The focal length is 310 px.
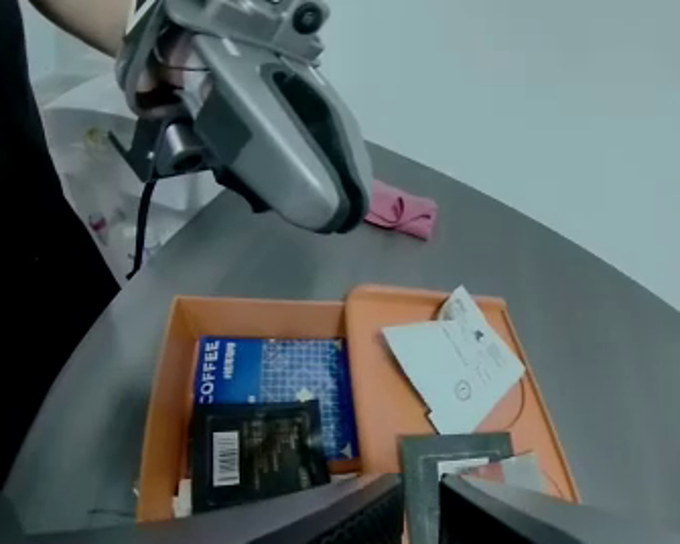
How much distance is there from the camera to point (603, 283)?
452 mm

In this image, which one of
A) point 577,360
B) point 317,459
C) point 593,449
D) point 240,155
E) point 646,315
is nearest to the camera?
point 240,155

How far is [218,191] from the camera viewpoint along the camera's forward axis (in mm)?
389

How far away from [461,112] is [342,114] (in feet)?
1.384

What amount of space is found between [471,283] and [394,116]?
0.351 meters

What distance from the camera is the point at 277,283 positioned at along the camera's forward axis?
0.308 m

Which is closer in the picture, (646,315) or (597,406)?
(597,406)

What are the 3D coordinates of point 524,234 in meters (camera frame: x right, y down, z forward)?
(0.320, -0.079, 0.485)

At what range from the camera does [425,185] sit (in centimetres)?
50.9

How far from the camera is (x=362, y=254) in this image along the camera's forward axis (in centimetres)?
35.8

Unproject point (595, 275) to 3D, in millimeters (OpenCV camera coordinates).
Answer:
(481, -14, 461)

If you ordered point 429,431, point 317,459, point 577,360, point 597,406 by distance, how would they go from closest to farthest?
point 429,431
point 317,459
point 597,406
point 577,360

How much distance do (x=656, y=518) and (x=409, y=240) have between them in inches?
18.40

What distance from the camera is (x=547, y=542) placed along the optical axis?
4.0 centimetres

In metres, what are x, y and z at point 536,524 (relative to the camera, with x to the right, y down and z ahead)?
(0.043, 0.059, 0.046)

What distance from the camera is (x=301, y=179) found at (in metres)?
0.126

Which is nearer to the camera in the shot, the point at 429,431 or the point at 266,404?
the point at 429,431

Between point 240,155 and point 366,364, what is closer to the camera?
point 240,155

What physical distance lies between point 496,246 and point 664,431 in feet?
1.265

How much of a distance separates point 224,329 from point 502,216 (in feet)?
1.600

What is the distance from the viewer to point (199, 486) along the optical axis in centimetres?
16.2

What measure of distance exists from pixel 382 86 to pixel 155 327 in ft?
1.640

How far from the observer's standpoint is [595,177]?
1.458 feet
